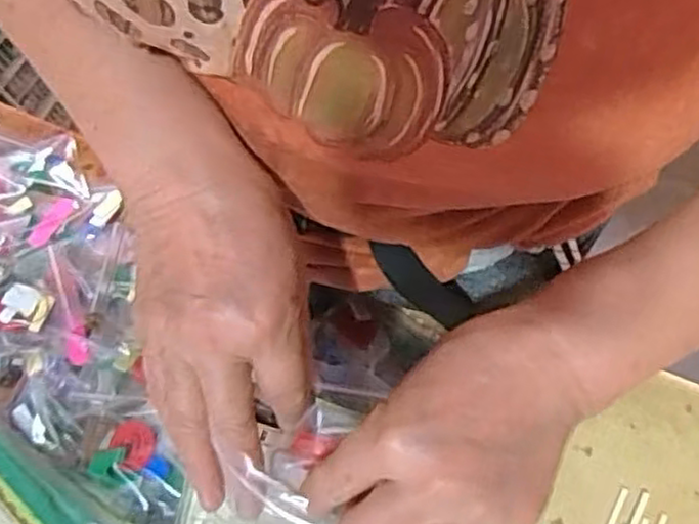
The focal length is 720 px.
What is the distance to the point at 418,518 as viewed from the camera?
0.899 ft

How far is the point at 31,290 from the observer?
1.870 feet

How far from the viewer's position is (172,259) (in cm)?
30.2

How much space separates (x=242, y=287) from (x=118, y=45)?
0.12 m

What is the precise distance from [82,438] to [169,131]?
28.7 cm

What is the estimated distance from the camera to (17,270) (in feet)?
1.89

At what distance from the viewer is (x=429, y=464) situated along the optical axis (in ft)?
0.87

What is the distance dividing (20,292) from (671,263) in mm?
472

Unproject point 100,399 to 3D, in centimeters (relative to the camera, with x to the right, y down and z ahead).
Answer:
(-17.2, 9.7, 51.4)

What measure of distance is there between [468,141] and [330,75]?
54 mm

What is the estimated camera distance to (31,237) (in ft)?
1.92

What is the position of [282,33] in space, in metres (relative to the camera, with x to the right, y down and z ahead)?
(-0.021, -0.076, 0.241)

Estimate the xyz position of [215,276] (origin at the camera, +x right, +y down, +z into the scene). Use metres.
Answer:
(-0.053, 0.006, 0.293)

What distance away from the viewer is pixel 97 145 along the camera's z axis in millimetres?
310

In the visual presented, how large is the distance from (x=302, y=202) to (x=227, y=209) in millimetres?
52

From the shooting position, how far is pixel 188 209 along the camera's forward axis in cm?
30.3

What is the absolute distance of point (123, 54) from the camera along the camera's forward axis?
308 mm
